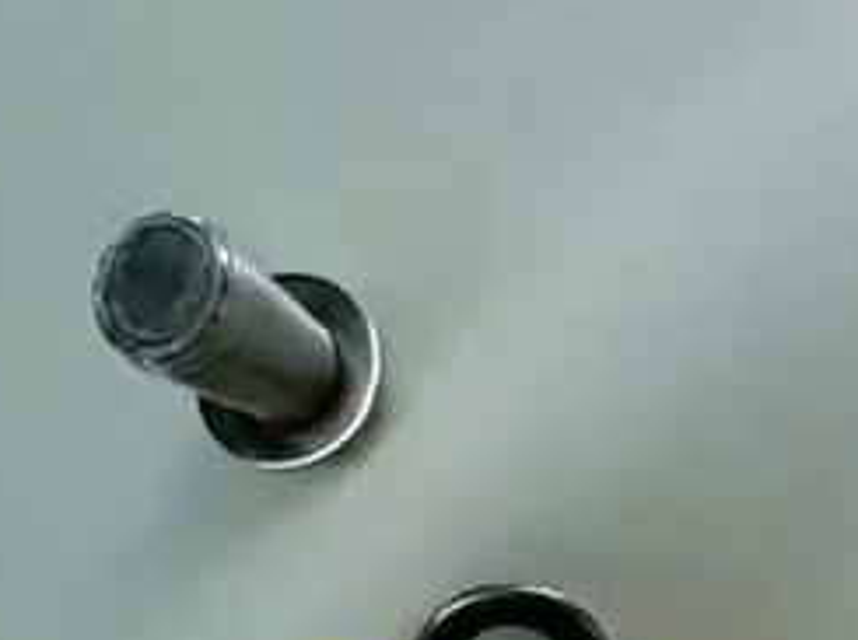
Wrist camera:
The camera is 5.6 inches above the work surface.
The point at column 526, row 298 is 0.0 inches above the work surface.
